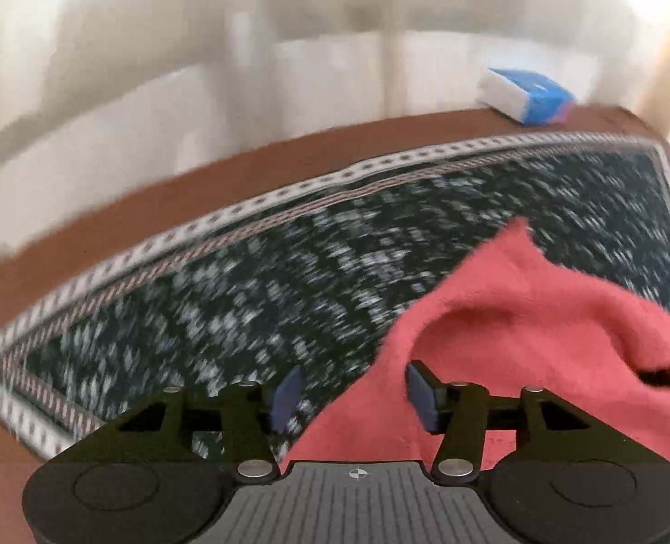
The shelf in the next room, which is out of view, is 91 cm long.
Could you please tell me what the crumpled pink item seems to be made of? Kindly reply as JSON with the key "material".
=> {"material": "fabric"}
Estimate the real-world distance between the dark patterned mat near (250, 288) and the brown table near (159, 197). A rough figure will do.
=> 0.17 m
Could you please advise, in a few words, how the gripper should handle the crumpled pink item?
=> Pinch a raised fold and lift gently.
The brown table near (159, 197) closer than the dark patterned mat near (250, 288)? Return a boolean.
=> false
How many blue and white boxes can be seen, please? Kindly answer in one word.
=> One
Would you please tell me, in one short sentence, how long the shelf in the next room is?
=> The shelf in the next room is 91 cm long.
